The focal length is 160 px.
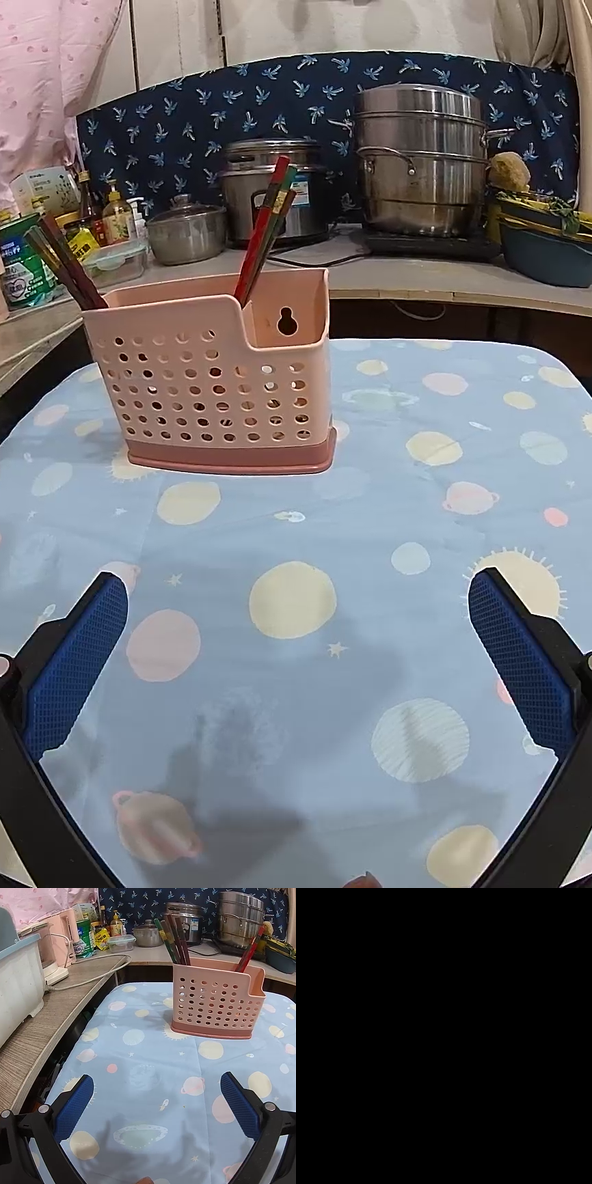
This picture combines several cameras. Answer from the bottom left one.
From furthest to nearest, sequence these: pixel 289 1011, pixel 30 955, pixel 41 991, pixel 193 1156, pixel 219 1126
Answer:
pixel 289 1011
pixel 41 991
pixel 30 955
pixel 219 1126
pixel 193 1156

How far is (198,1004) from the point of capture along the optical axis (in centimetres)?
27.6

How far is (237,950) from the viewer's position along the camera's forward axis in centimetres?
63.9

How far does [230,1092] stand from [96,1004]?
45.5 centimetres

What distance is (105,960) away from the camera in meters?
0.544

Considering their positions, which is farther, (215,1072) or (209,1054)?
(209,1054)

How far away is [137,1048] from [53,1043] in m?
0.162

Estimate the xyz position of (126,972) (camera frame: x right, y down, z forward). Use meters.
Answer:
(-0.107, -0.313, 0.741)

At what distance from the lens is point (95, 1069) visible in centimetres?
27.7

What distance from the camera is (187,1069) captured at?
0.263 m

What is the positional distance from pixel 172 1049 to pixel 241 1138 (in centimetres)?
20.1

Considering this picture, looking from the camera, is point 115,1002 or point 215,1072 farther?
point 115,1002

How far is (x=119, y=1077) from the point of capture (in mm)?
262

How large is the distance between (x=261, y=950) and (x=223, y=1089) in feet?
3.210

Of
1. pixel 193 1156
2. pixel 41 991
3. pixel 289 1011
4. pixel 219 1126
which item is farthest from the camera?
pixel 289 1011

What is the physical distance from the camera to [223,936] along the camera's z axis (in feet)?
2.167

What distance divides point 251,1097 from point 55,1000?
42.8 centimetres

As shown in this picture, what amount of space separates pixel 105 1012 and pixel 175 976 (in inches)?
8.60

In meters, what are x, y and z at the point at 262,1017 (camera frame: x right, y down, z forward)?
(0.306, -0.045, 0.343)

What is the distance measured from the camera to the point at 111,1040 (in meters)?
0.327

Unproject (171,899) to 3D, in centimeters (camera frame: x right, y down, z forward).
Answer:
(14.8, -92.6, 77.6)

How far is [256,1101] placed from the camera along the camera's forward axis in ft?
0.227

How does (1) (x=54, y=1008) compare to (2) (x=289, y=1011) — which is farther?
(2) (x=289, y=1011)
